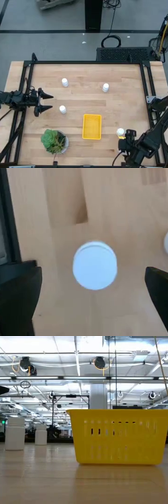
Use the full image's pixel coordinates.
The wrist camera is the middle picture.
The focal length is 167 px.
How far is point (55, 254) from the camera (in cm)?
20.5
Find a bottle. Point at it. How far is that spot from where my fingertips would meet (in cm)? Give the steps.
Where the fingertips would meet: pixel (93, 273), depth ≈ 10.9 cm
Bottle: pixel (95, 265), depth ≈ 13.0 cm
Forward = object depth − fingertip depth = 13.0 − 10.9 = 2.1 cm
Right of the fingertips ≈ 0.4 cm
Down from the fingertips ≈ -0.2 cm
Distance = √(forward² + right² + down²) = √(2.1² + 0.4² + (-0.2)²) = 2.1 cm
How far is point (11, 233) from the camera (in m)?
0.206
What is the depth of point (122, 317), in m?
0.202
